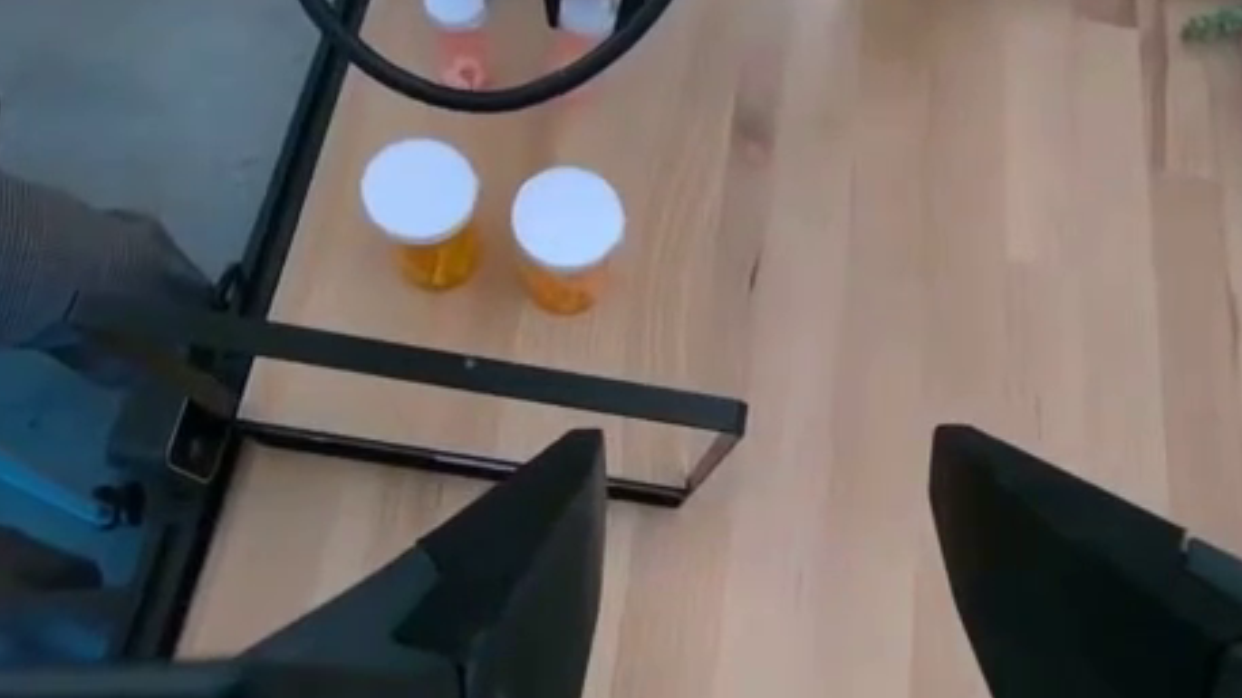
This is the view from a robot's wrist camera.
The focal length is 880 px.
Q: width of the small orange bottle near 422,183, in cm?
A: around 4.0 cm
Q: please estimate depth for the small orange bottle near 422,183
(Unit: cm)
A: around 35.2 cm
